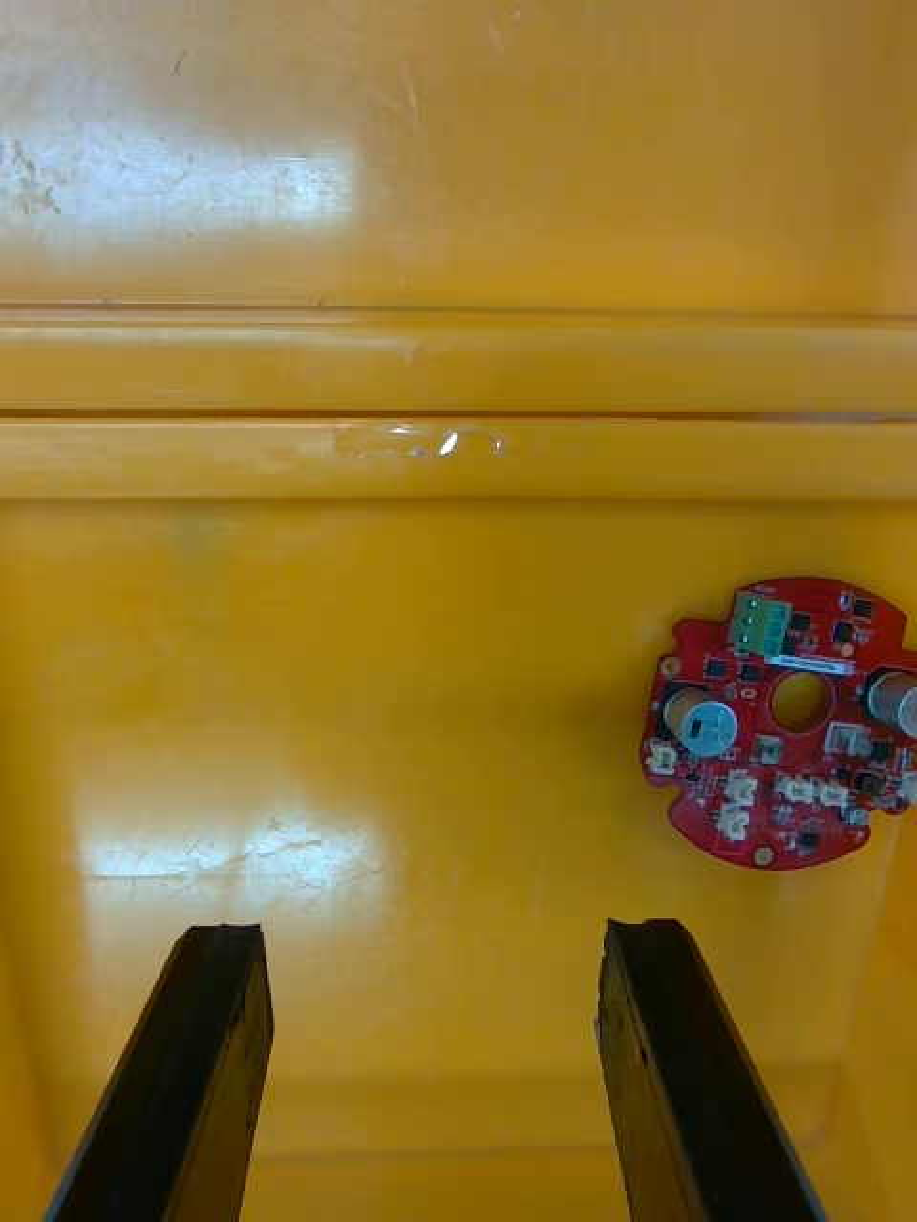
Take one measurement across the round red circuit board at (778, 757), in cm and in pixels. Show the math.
True size ≈ 9.2 cm
Edges: (778, 579), (778, 869)
Size in the image = 869 − 579 = 290 px
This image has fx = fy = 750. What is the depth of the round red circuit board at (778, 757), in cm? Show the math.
Distance = focal length × true size / size in the image = 750 × 9.2 / 290 = 23.8 cm
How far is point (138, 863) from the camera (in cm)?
24.4
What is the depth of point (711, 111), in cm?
18.1
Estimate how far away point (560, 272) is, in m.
0.192
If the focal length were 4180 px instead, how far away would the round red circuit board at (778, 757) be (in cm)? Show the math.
Distance = focal length × true size / size in the image = 4180 × 9.2 / 290 = 132.6 cm
